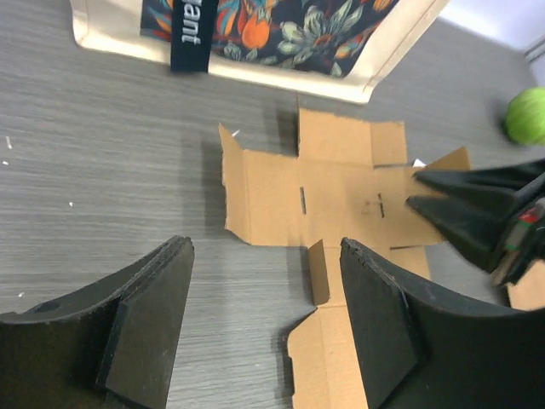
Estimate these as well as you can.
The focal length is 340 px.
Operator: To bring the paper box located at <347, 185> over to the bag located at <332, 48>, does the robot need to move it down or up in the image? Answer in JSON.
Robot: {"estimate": "up"}
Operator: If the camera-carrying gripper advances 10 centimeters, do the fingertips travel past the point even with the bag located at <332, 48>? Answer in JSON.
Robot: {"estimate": false}
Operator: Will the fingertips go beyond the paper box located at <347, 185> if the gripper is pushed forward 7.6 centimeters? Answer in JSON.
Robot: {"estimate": false}
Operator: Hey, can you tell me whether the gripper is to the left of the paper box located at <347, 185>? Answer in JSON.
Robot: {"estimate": true}
